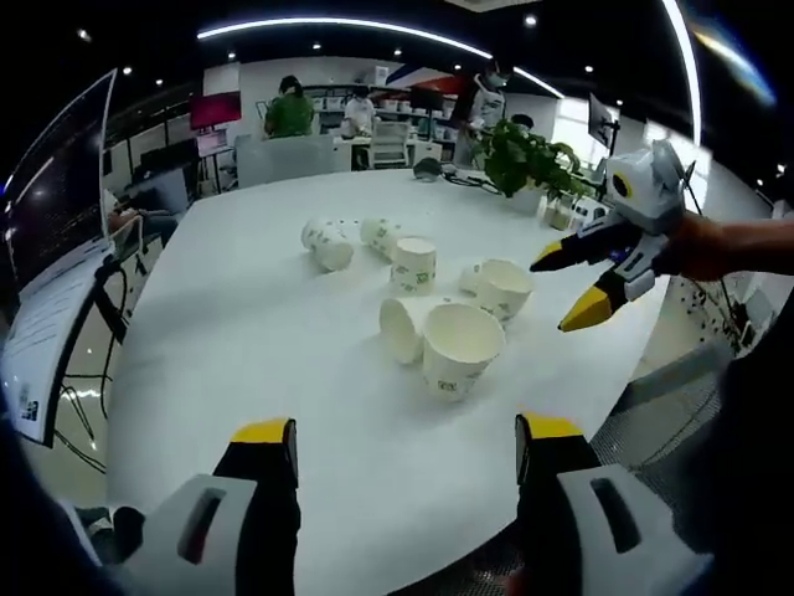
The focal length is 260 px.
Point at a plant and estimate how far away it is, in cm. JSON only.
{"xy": [522, 160], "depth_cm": 63.8}
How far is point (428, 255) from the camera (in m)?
0.33
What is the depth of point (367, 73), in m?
3.61
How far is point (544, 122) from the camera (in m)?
4.37
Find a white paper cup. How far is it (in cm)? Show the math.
Location: (464, 338)
Edges: (423, 352), (499, 352)
Span in the image = 499 − 423 = 76 px
Physical span ≈ 6.6 cm
Depth = focal length × physical span ÷ span in the image = 260 × 6.6 ÷ 76 = 22.6 cm
